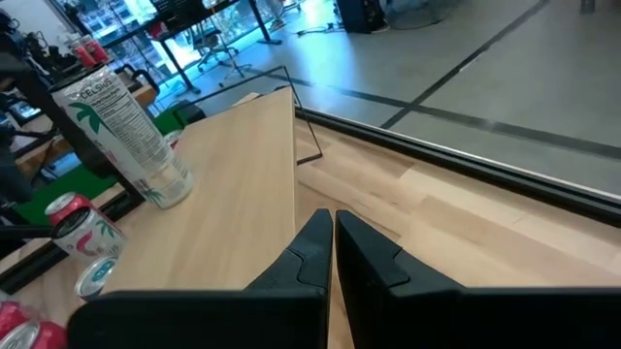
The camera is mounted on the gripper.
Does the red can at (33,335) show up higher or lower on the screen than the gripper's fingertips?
Lower
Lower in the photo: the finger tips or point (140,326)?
Point (140,326)
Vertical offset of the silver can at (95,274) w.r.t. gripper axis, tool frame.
Down by 147 mm
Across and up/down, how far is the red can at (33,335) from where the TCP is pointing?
Left by 286 mm; down by 209 mm
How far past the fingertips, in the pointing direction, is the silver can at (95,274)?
154 mm
